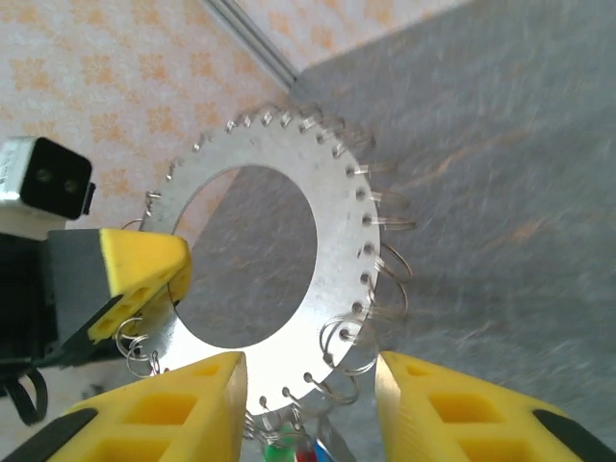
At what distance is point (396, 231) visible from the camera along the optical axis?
0.358 metres

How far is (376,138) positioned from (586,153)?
0.773ft

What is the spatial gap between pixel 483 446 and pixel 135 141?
2.399 feet

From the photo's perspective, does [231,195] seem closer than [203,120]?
Yes

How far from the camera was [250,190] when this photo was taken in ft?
2.097

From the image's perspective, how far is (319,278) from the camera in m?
0.154

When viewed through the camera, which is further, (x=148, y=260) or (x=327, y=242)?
(x=148, y=260)

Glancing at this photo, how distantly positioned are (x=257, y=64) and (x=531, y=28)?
1.859ft

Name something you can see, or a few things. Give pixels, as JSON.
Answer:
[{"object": "keyring", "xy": [337, 221]}]

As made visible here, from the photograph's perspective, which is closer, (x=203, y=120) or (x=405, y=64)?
(x=405, y=64)

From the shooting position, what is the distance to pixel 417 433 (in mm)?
62

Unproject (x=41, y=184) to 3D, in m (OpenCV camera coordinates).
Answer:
(-0.154, -0.025, 0.213)

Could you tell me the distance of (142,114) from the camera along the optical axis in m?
0.678

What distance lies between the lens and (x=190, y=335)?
177mm

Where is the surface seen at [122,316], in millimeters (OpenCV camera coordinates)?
(-95, 44, 187)

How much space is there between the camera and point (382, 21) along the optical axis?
23.95 inches

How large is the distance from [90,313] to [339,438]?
0.203m

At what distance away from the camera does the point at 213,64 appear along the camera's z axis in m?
0.749
